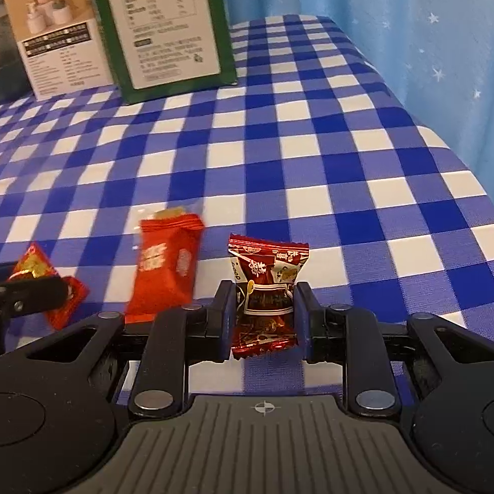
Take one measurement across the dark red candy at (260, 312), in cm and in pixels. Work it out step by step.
True span ≈ 4.3 cm
Edges: (255, 354), (269, 241)
Span in the image = sqrt((269 - 255)^2 + (354 - 241)^2) = 114 px
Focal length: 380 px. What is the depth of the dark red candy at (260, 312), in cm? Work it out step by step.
Depth = focal length * true span / span in the image = 380 * 4.3 / 114 = 14.3 cm
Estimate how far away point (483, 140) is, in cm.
71.4
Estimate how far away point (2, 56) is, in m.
0.465
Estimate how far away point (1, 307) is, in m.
0.137
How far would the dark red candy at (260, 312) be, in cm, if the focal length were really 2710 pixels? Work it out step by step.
Depth = focal length * true span / span in the image = 2710 * 4.3 / 114 = 102.2 cm
